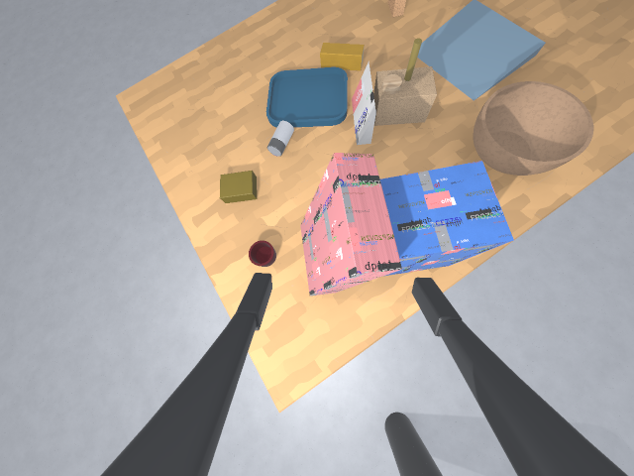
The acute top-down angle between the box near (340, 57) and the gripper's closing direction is 11°.
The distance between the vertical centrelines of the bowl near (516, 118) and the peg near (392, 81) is 18.6 centimeters.
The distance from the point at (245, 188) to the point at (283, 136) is 10.5 centimeters.
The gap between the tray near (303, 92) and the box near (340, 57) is 0.9 centimeters.
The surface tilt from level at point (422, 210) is 0°.
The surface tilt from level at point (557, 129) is 66°.
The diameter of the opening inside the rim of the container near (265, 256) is 3.0 centimeters.
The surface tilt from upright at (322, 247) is 20°.
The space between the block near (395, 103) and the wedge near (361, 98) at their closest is 0.9 centimeters.
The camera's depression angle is 73°.
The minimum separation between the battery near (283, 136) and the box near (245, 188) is 4.6 centimeters.
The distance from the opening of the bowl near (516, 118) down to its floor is 5.7 centimeters.
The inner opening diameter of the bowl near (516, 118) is 11.6 centimeters.
